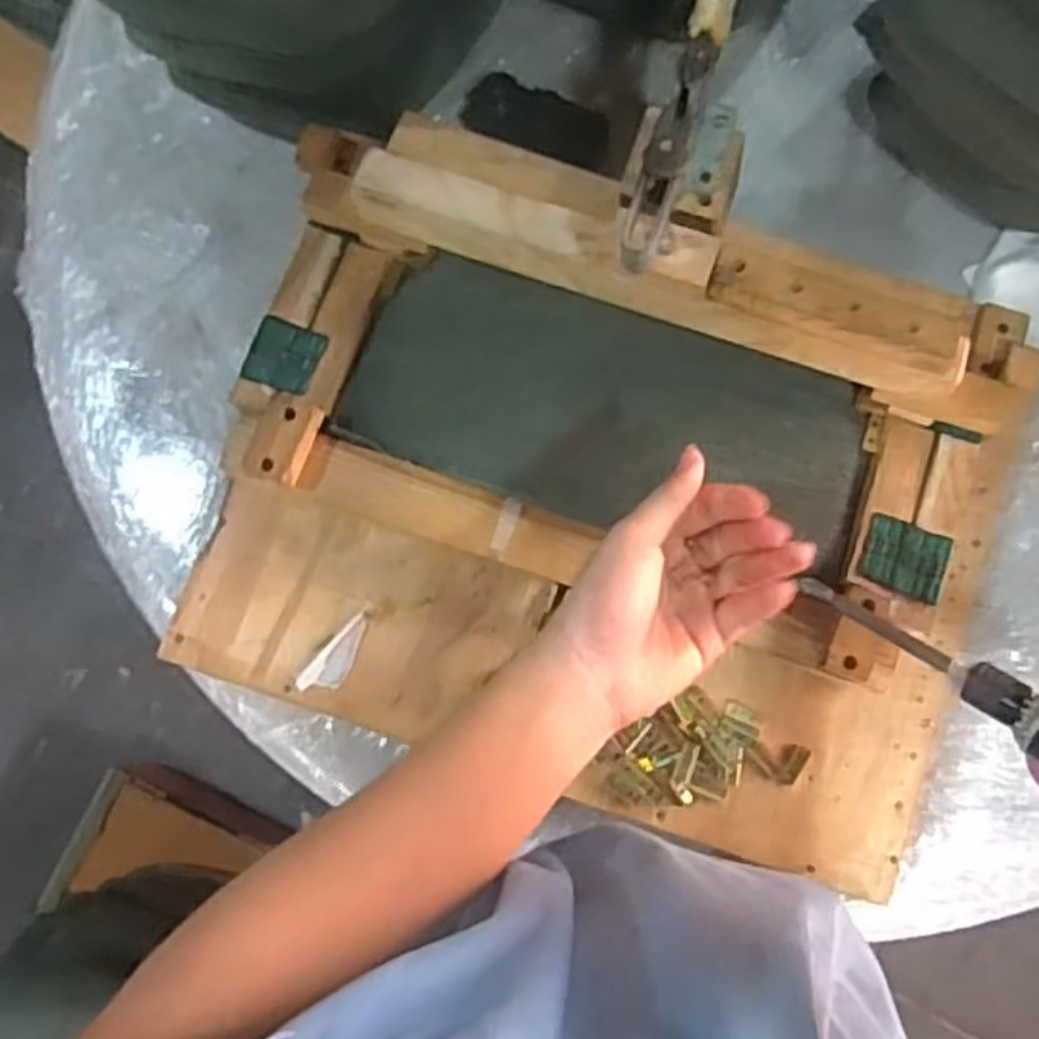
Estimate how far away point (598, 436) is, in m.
0.62
